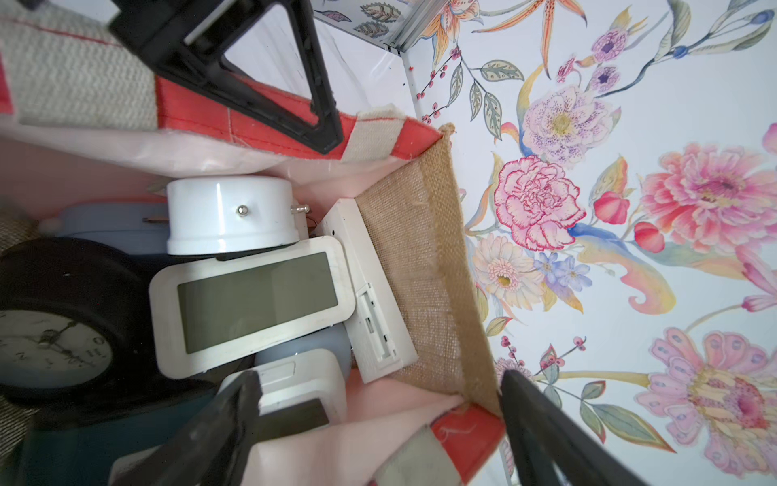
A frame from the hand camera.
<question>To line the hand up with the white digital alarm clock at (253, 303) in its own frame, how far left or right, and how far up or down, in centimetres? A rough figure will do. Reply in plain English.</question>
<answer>To line the gripper up with the white digital alarm clock at (253, 303) in its own frame, it should move 9 cm left and 4 cm down.</answer>
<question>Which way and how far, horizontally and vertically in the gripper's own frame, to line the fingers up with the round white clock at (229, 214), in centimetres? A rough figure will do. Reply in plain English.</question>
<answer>Aligning the claw with the round white clock at (229, 214) in the gripper frame takes 9 cm left and 2 cm up.</answer>
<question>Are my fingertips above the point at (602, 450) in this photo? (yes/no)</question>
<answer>Yes.</answer>
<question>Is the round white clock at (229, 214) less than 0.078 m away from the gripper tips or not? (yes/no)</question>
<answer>No.</answer>
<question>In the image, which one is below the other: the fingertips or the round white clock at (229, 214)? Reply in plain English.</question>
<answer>In the image, the fingertips are below the round white clock at (229, 214).</answer>
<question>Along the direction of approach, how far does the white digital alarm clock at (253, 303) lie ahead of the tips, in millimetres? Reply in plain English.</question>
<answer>Along the tool axis, the white digital alarm clock at (253, 303) sits beyond the tool tip by 94 mm.</answer>
